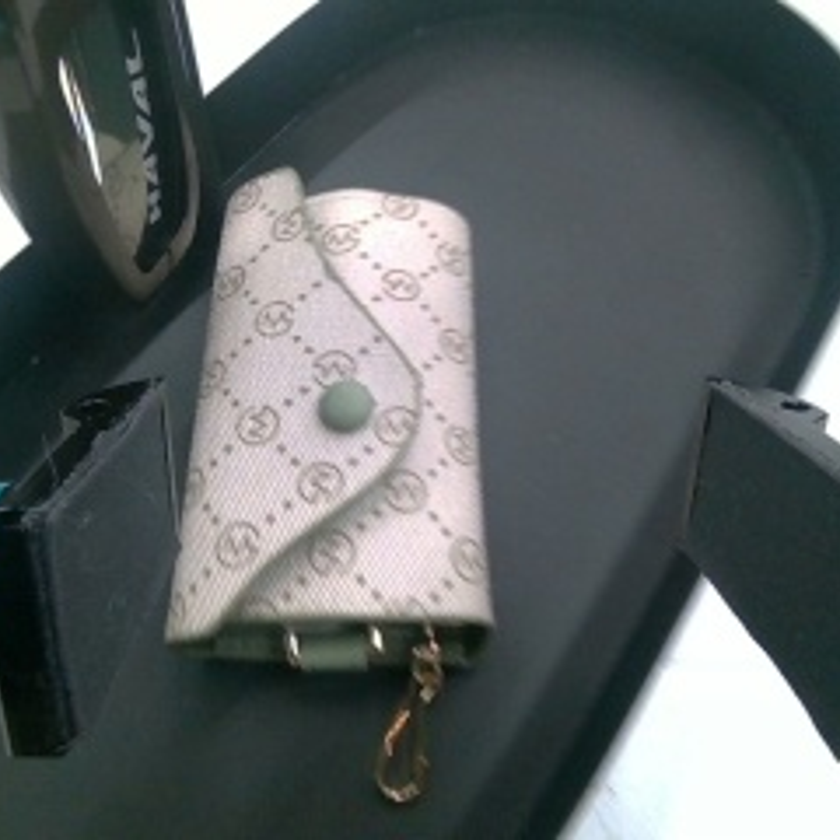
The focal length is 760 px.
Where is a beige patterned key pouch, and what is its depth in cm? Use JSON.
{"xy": [330, 572], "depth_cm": 13.4}
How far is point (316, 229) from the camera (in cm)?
16.8
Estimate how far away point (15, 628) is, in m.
0.07
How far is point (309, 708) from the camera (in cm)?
15.0
